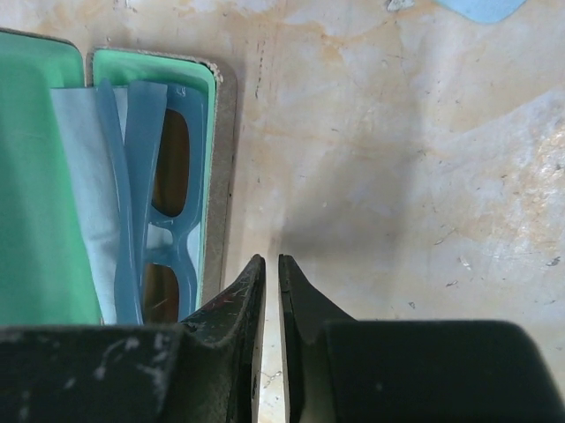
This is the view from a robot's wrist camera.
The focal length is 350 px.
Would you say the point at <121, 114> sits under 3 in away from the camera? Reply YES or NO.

NO

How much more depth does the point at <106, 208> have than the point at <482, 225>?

Just about 1.0 in.

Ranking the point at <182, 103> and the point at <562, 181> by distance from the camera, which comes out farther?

I think the point at <182, 103>.

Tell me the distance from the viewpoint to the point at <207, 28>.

The camera is 5.4 in from the point at <207, 28>.

